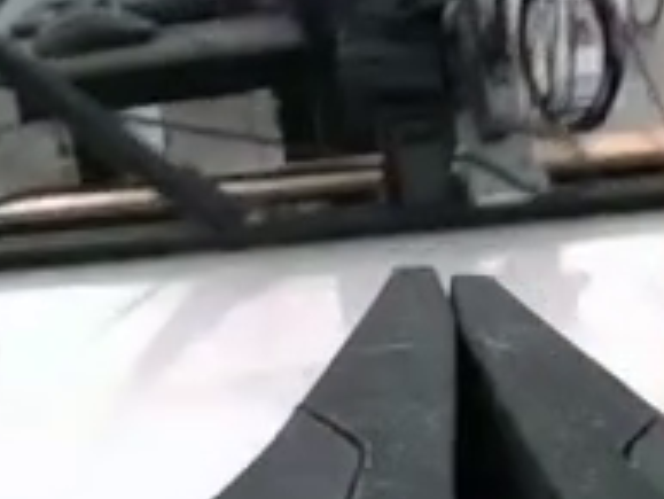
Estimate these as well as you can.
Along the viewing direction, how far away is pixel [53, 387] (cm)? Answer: 68.1 cm from the camera.
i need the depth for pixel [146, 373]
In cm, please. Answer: 68.0 cm from the camera.
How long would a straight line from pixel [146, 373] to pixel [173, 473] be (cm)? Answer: Roughly 11.2 cm in a straight line.
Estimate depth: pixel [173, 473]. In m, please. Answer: Its depth is about 0.580 m.
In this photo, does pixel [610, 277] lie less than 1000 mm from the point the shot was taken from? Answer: yes
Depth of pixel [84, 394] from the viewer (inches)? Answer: I'd say 26.3 in.
